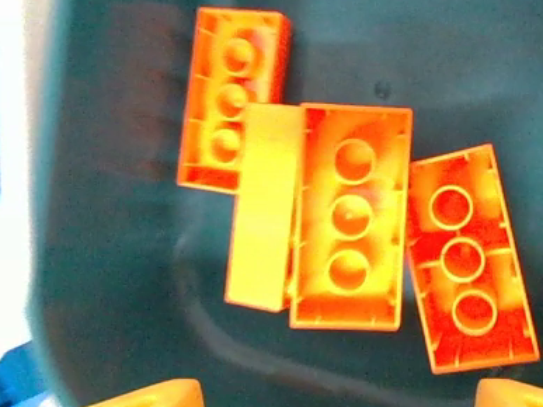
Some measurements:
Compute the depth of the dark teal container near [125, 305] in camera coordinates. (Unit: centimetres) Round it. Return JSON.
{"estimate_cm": 19}
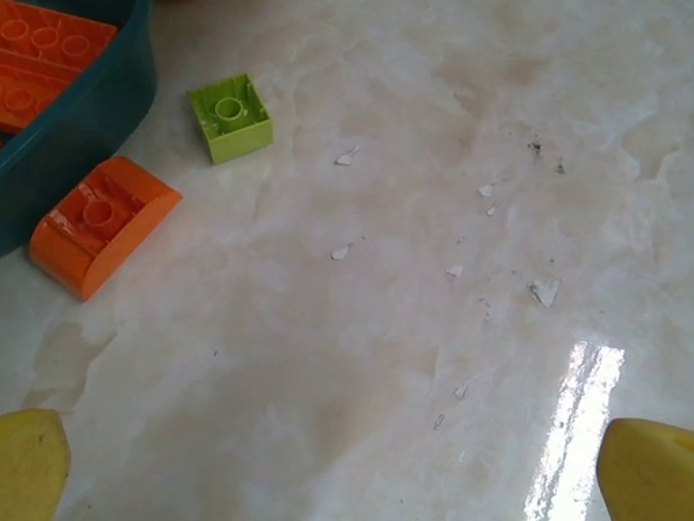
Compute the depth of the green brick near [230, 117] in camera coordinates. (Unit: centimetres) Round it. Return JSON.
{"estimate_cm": 26}
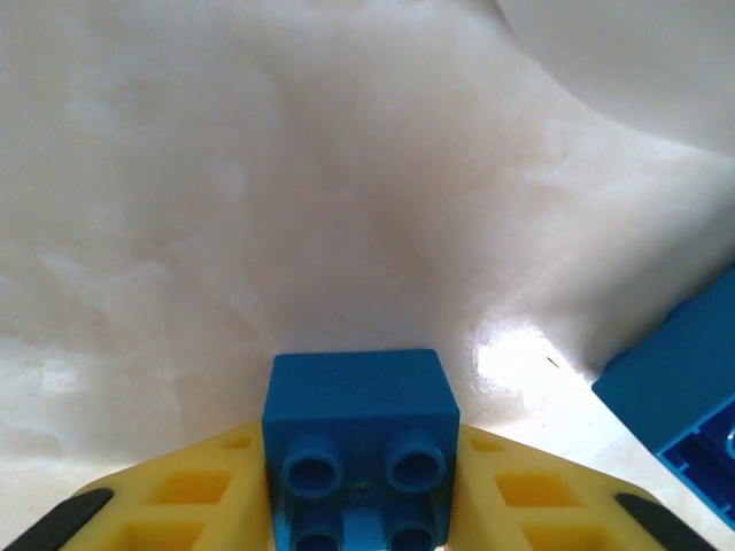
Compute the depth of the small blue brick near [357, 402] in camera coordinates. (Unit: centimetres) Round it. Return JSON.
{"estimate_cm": 7}
